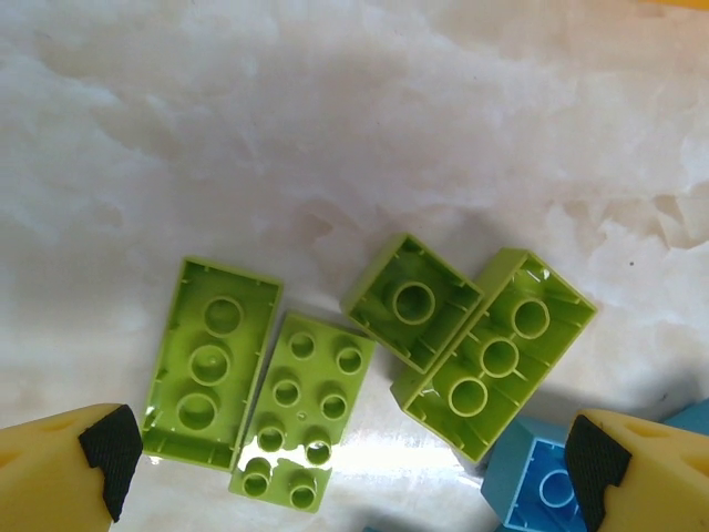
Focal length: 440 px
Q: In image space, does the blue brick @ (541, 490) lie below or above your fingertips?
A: below
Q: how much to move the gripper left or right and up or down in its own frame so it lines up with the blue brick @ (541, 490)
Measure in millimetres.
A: 63 millimetres right / 56 millimetres down
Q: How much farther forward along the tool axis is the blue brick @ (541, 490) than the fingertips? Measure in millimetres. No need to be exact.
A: approx. 27 millimetres
